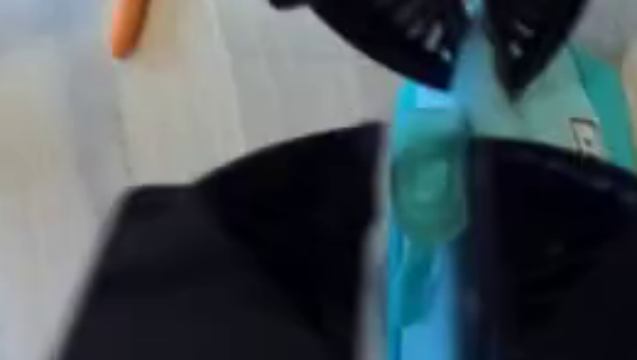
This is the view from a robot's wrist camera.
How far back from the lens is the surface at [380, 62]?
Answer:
22 centimetres
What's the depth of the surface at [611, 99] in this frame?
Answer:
27 centimetres
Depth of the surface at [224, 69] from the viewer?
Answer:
33 centimetres
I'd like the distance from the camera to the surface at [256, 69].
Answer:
33 centimetres
